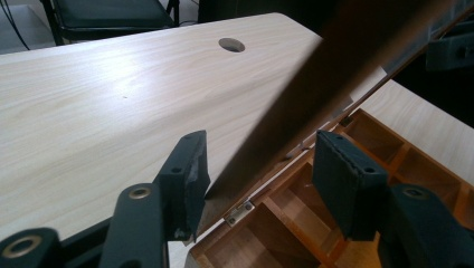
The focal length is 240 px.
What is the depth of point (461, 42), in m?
0.179
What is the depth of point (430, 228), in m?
0.053
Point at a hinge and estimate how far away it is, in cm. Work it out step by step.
Position in the image: (246, 208)
Edge pixels: (228, 222), (251, 202)
Size in the image = √((251 - 228)² + (222 - 202)²) = 30 px
True size ≈ 2.2 cm
Distance from the camera = focal length · true size / size in the image = 240 · 2.2 / 30 = 17.6 cm
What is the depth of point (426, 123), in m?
0.419
